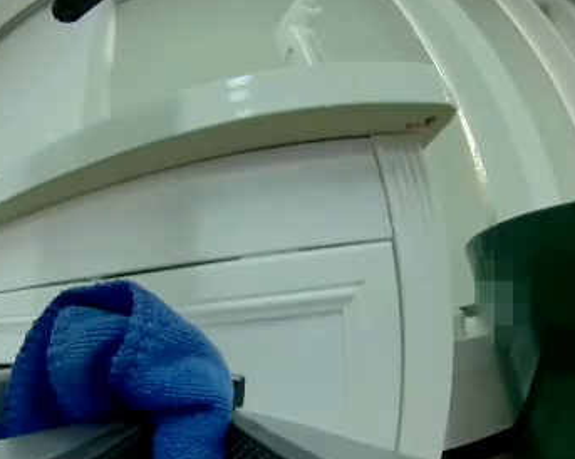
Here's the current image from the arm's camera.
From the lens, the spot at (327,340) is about 8.0 inches away.
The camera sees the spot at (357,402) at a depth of 7.6 inches.
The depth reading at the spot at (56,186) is 7.2 inches.
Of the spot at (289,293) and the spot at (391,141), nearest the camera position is the spot at (289,293).
